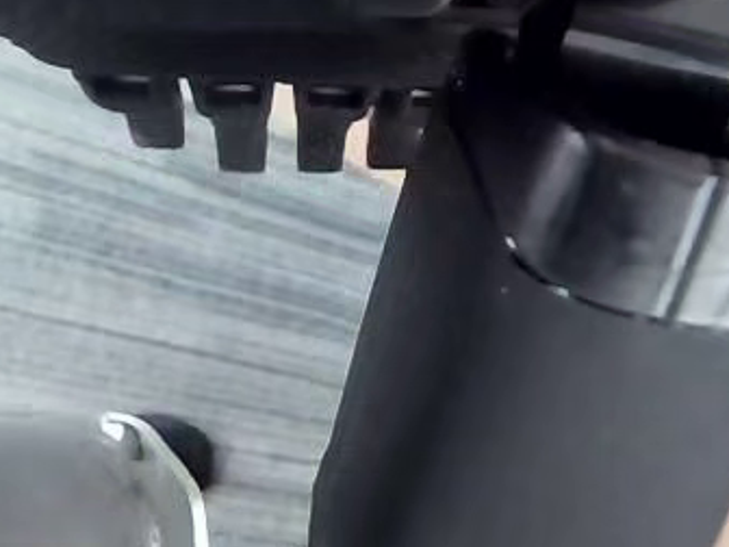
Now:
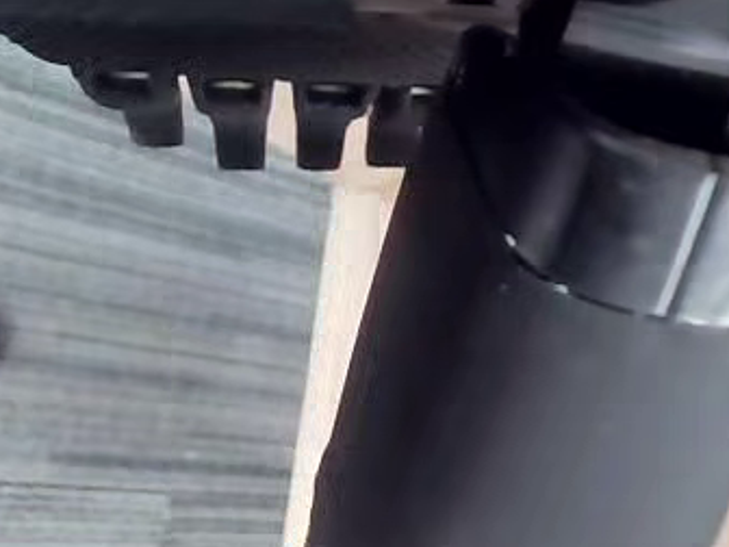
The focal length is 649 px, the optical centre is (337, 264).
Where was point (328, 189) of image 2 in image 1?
hidden
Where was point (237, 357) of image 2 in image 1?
hidden
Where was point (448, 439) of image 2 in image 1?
on the gripper
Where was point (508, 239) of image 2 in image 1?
on the gripper
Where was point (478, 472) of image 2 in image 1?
on the gripper
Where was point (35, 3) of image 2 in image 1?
on the gripper
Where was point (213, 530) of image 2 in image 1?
out of view
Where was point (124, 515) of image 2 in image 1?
out of view
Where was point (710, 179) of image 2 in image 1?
on the gripper
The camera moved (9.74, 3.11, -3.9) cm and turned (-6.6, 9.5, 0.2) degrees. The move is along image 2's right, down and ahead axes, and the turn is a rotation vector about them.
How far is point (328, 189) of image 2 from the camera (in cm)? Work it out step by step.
Same point in image 1: hidden, so can't triangulate
Estimated depth ≈ 67.9 cm
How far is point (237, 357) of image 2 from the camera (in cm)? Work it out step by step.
Same point in image 1: hidden, so can't triangulate
Estimated depth ≈ 60.8 cm
